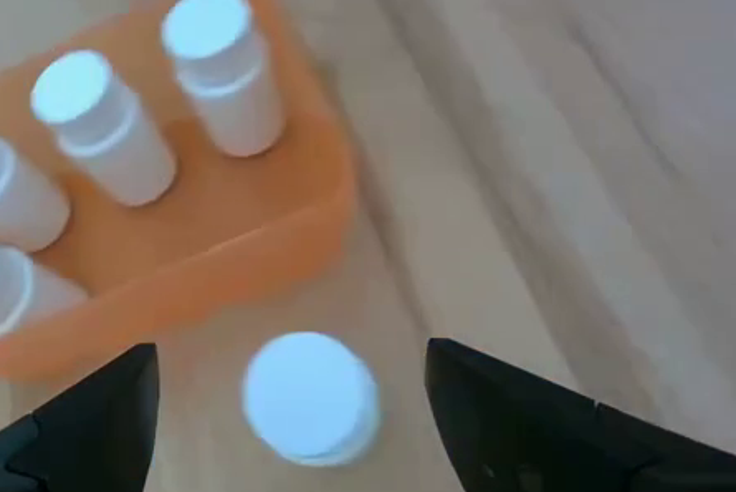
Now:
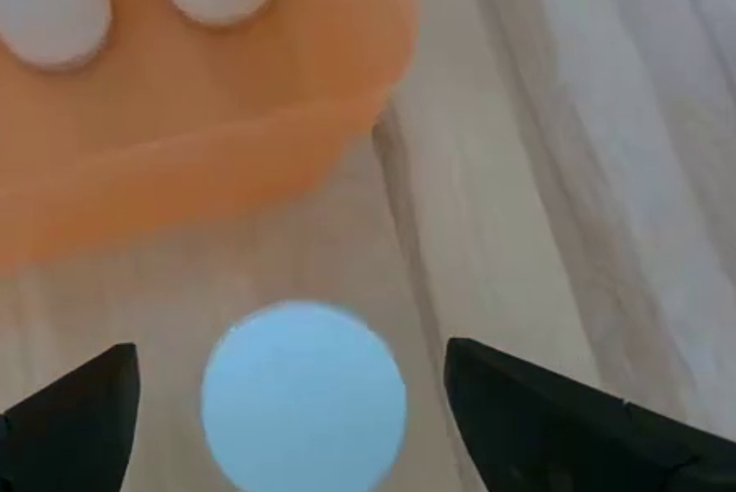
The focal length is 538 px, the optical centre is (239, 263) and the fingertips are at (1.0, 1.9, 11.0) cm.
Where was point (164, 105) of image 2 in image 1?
[218, 217]
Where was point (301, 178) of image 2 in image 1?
[316, 256]
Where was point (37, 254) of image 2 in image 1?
[144, 332]
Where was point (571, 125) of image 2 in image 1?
[520, 184]
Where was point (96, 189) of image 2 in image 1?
[174, 283]
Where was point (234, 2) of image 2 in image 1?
[256, 141]
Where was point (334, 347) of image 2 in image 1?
[315, 357]
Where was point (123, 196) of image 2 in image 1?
[192, 285]
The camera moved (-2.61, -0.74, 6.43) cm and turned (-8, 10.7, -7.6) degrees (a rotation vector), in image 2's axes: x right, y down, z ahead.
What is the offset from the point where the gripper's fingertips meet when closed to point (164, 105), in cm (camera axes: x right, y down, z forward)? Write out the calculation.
Match in image 1: (218, 217)
Lens distortion: small
With the camera's turn undone = (218, 217) rotated by (8, -10.7, 7.6) degrees = (126, 128)
Shift in x = 126 - 164 = -38 px
Pixels from centre = 126 - 239 = -113 px
Depth = (focal length * move right - pixels from centre * move ahead) / shift = (538 * (-2.61) - (-113) * 6.43) / (-38) = (-1404.18 - (-726.59)) / (-38) = -677.59 / (-38) = 17.8 cm
Right of the camera = (x - centre x) * depth / focal length = (164 - 239) * 17.8 / 538 = -2.5 cm
Down from the camera = (y - centre y) * depth / focal length = (105 - 263) * 17.8 / 538 = -5.2 cm
Offset = (right, down, depth) - fingertips = (-2.5, -5.2, 17.8) - (1.0, 1.9, 11.0) = (-3.5, -7.1, 6.8) cm
Would the fingertips close on that exact spot? no
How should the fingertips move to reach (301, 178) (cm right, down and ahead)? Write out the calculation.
Match in image 1: (316, 256)
Lens distortion: small
With the camera's turn undone = (316, 256) rotated by (8, -10.7, 7.6) degrees = (221, 184)
Shift in x = 221 - 301 = -80 px
Pixels from centre = 221 - 239 = -18 px
Depth = (focal length * move right - pixels from centre * move ahead) / shift = (538 * (-2.61) - (-18) * 6.43) / (-80) = (-1404.18 - (-115.74)) / (-80) = -1288.44 / (-80) = 16.1 cm
Right of the camera = (x - centre x) * depth / focal length = (301 - 239) * 16.1 / 538 = 1.9 cm
Down from the camera = (y - centre y) * depth / focal length = (178 - 263) * 16.1 / 538 = -2.5 cm
Offset = (right, down, depth) - fingertips = (1.9, -2.5, 16.1) - (1.0, 1.9, 11.0) = (0.9, -4.4, 5.1) cm
Would the fingertips close on that exact spot? no
